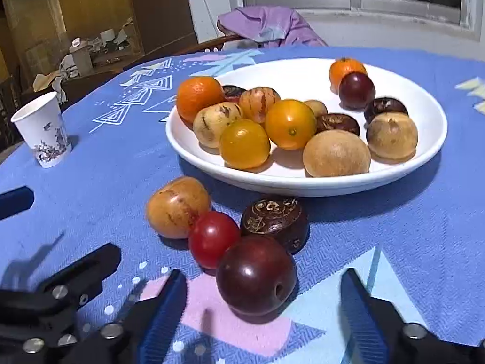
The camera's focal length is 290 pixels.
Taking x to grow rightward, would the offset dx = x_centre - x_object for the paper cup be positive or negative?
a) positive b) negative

a

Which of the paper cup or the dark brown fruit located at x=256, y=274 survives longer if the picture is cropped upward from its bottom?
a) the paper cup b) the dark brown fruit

a

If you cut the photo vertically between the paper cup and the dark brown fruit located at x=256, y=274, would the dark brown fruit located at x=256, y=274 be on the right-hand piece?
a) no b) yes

b

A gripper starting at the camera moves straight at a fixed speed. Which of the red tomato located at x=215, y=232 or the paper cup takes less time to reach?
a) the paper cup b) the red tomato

b

